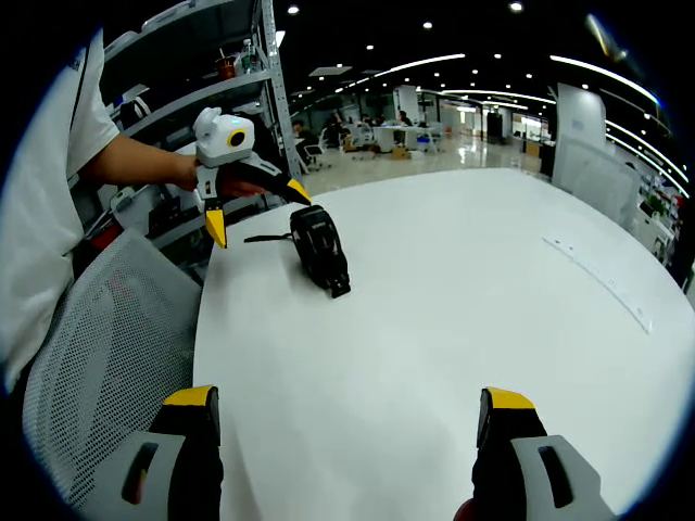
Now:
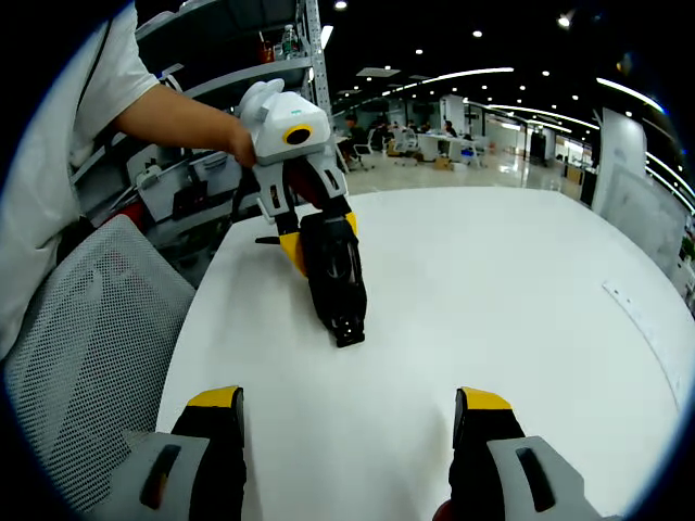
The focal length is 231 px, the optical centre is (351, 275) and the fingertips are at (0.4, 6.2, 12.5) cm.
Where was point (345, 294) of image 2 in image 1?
[331, 262]
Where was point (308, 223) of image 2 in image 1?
[300, 217]
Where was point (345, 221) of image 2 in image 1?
[324, 211]
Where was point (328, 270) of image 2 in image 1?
[316, 246]
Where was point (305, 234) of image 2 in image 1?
[294, 225]
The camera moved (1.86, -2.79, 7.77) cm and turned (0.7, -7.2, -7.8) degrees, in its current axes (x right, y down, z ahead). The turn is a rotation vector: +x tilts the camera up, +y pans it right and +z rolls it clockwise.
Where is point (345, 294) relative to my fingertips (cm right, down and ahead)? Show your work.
Match in image 1: (331, 262)
Lens distortion: small
With the camera's turn undone = (331, 262) rotated by (-0.7, 7.2, 7.8) degrees = (362, 264)
Disparity in y = 264 − 294 = -30 px
Pixels from centre = 264 − 275 = -11 px
Depth = (focal length × move down − pixels from centre × move ahead) / disparity = (231 × (-2.79) − (-11) × 7.77) / (-30) = (-644.49 − (-85.47)) / (-30) = -559.02 / (-30) = 18.6 cm
Right of the camera = (x − centre x) × depth / focal length = (345 − 351) × 18.6 / 231 = -0.5 cm
Down from the camera = (y − centre y) × depth / focal length = (294 − 275) × 18.6 / 231 = 1.5 cm
Offset = (right, down, depth) − fingertips = (-0.5, 1.5, 18.6) − (0.4, 6.2, 12.5) = (-0.9, -4.7, 6.1) cm
Would the fingertips close on that exact spot? no
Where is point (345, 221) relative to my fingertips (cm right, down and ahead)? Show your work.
Match in image 1: (324, 211)
Lens distortion: too large to triangulate
Estimated depth ≈ 19.4 cm
Right of the camera = (x − centre x) × depth / focal length = (345 − 351) × 19.4 / 231 = -0.5 cm
Down from the camera = (y − centre y) × depth / focal length = (221 − 275) × 19.4 / 231 = -4.5 cm
Offset = (right, down, depth) − fingertips = (-0.5, -4.5, 19.4) − (0.4, 6.2, 12.5) = (-0.9, -10.7, 6.9) cm
Would the fingertips close on that exact spot? no
